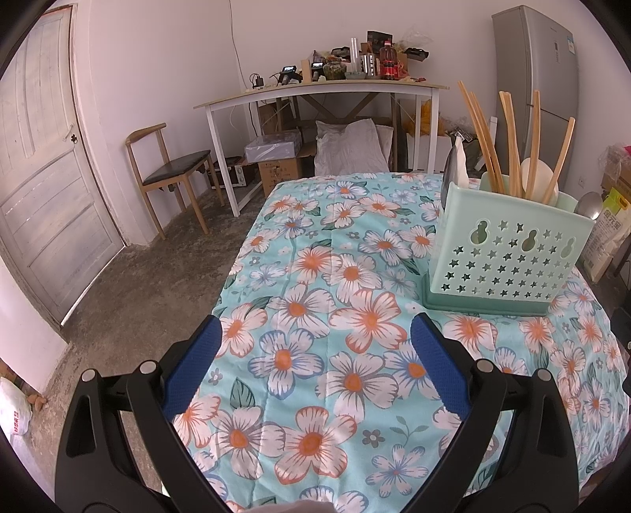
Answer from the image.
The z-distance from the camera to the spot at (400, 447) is 13.3 cm.
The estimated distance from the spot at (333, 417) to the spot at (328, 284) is 14.0 cm.
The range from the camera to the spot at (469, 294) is 22.1 cm.
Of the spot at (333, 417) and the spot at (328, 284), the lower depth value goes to the spot at (333, 417).
